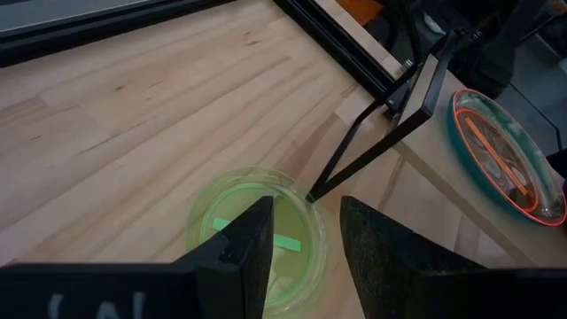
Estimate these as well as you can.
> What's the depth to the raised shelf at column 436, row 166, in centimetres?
25.2 cm
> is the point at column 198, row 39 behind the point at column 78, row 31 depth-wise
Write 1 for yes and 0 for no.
1
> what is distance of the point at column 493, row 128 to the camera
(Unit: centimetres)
31.8 cm
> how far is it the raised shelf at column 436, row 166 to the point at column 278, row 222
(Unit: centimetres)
17.0 cm
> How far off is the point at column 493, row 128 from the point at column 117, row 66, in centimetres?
42.6 cm
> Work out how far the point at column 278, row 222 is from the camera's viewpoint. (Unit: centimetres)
32.2 cm
